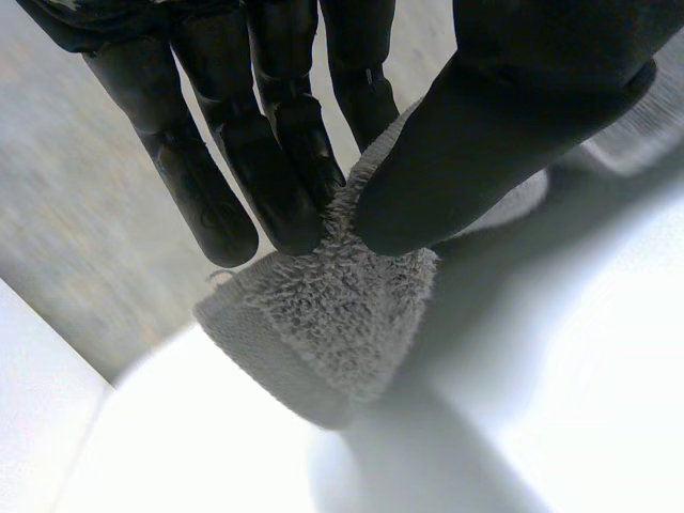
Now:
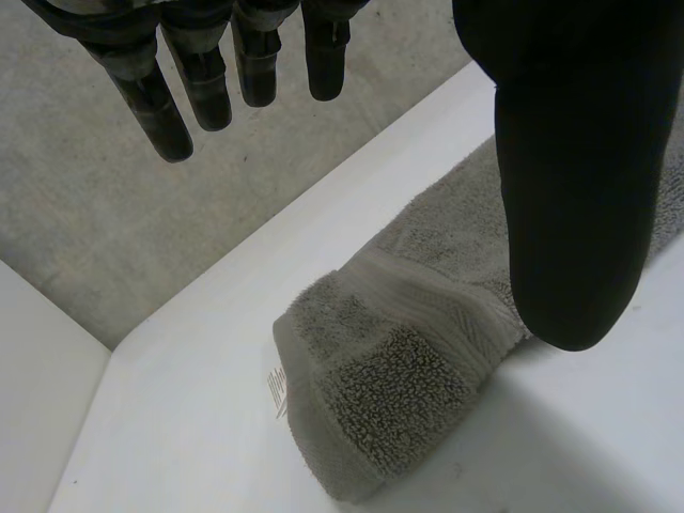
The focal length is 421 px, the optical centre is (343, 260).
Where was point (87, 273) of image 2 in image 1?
[93, 300]
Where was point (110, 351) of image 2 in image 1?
[108, 382]
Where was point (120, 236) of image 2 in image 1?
[132, 264]
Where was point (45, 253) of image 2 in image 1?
[52, 277]
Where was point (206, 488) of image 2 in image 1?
out of view
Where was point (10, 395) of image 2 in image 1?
out of view
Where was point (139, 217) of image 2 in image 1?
[154, 245]
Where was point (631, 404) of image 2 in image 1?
out of view
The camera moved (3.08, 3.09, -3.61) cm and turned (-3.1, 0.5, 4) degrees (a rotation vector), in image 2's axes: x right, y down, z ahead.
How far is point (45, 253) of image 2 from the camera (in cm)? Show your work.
Same point in image 1: (52, 277)
Lens distortion: small
Corrected for the turn = (52, 277) rotated by (3.1, -0.5, -4) degrees = (48, 275)
Shift in y = 275 - 253 = 22 px
Pixels from centre = 275 - 260 = 15 px
Depth = (focal length · move down - pixels from centre · move ahead) / shift = (421 · 3.09 - 15 · (-3.61)) / 22 = (1300.89 - (-54.15)) / 22 = 1355.04 / 22 = 61.6 cm
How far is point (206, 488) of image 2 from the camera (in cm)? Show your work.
Same point in image 1: out of view, so can't triangulate
Depth ≈ 25.2 cm
